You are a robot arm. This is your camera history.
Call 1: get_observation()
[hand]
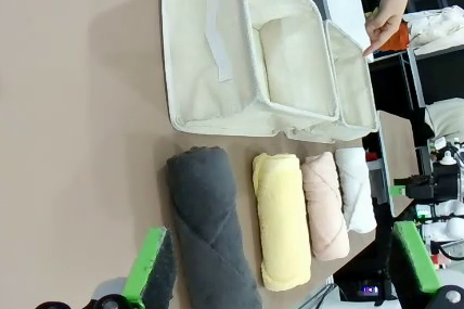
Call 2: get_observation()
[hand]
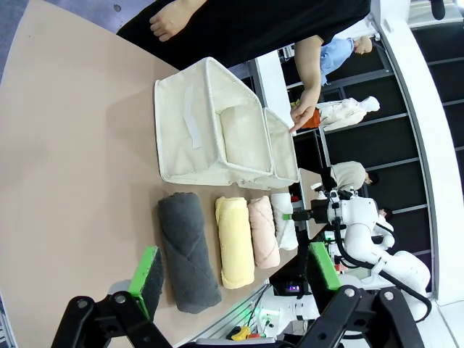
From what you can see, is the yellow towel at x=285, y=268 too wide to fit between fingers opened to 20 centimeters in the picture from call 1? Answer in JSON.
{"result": false}
